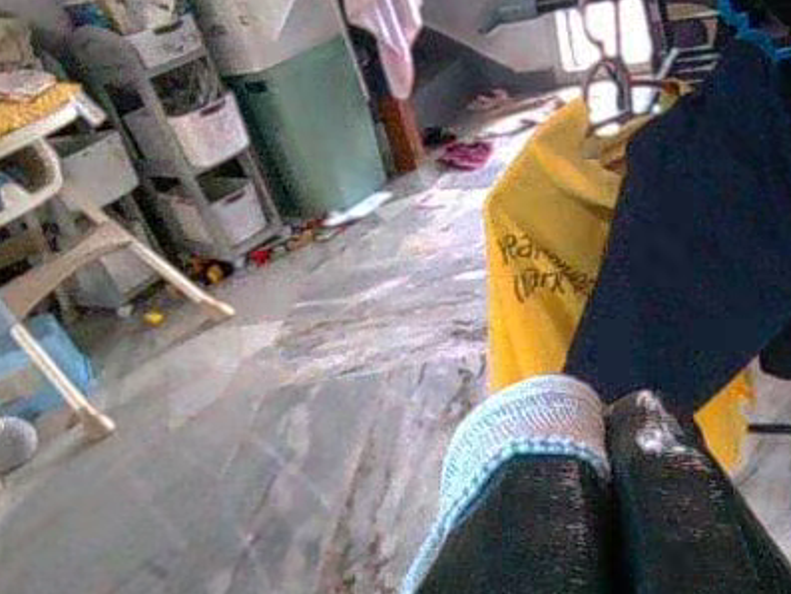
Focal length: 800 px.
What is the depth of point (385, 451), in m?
1.548
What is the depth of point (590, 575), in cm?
6.4
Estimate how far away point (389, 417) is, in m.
1.630
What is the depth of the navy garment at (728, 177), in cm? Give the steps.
Physical size: about 32.2 cm
Edge pixels: (714, 393), (738, 43)
Apparent size = sqrt((738 - 714)^2 + (393 - 43)^2) = 351 px
Distance from the camera = focal length * physical size / apparent size = 800 * 32.2 / 351 = 73.4 cm
